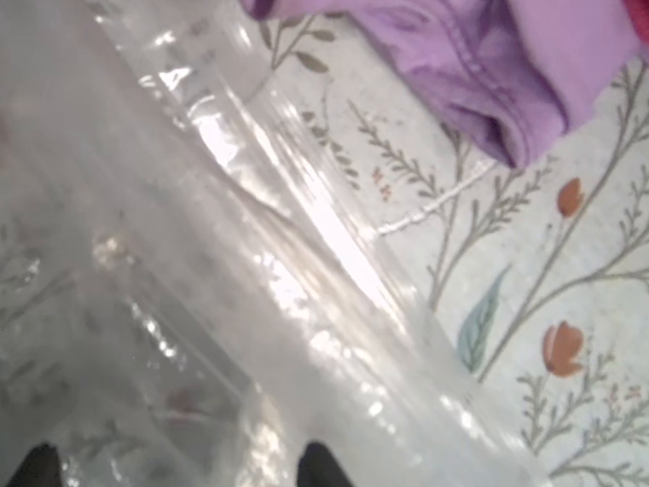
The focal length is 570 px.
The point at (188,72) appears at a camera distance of 10.5 centimetres.
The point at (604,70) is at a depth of 12.6 centimetres.
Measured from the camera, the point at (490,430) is 14.7 centimetres away.
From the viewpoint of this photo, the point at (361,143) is 12.4 centimetres away.
